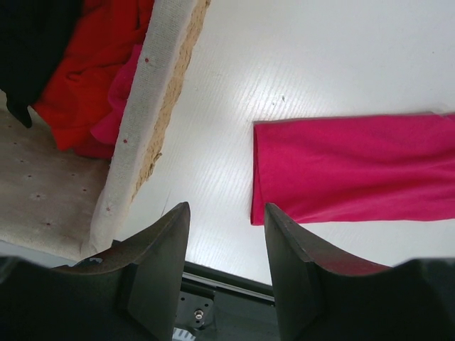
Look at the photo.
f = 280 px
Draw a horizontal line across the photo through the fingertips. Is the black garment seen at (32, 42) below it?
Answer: no
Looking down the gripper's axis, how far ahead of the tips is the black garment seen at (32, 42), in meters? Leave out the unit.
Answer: 0.146
